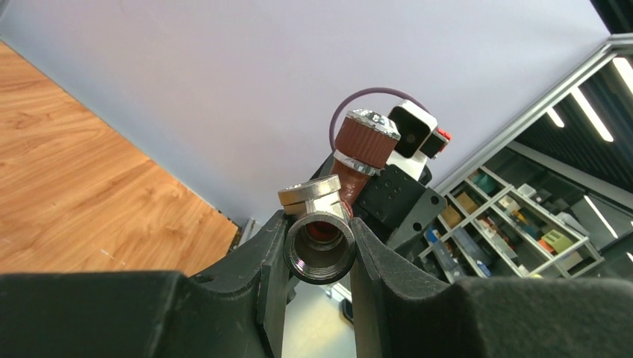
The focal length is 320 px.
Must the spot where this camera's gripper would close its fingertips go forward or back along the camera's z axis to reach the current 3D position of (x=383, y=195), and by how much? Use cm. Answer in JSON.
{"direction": "forward", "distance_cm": 13.5}

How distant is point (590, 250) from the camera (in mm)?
3614

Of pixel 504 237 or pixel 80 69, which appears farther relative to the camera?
pixel 504 237

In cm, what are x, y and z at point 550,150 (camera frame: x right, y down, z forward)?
(341.2, -47.9, 476.3)

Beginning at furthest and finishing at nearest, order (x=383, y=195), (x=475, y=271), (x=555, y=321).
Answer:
(x=475, y=271)
(x=383, y=195)
(x=555, y=321)

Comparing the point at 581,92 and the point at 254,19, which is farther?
the point at 581,92

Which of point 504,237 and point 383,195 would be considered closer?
point 383,195

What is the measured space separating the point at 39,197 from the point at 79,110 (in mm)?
284

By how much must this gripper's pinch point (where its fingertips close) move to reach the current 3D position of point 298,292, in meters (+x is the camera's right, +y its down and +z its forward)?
(-0.059, 0.258, 0.655)

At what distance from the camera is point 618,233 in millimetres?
3613

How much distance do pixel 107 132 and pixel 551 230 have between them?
15.528ft

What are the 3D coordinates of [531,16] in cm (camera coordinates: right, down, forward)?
(45.9, -36.4, 69.9)

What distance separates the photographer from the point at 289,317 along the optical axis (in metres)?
0.711

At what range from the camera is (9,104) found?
0.552m

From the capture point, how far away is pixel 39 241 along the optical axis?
43.0 centimetres

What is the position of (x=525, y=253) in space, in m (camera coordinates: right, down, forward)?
(2.561, 0.905, 4.027)

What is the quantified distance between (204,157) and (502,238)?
455.9 cm

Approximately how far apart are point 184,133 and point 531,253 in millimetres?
4461

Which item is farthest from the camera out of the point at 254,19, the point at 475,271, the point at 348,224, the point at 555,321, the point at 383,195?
the point at 475,271

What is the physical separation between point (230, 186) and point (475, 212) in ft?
15.296

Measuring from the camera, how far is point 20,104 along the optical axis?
569 millimetres

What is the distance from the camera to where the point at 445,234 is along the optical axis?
4.901 metres

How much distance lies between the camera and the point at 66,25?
70.4cm

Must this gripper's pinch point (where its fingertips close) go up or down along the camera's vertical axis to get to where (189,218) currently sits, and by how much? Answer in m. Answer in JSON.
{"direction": "down", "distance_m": 0.061}

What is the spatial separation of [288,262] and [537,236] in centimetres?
482.5

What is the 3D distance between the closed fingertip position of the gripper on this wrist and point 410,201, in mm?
153

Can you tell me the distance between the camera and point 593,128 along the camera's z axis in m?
3.649
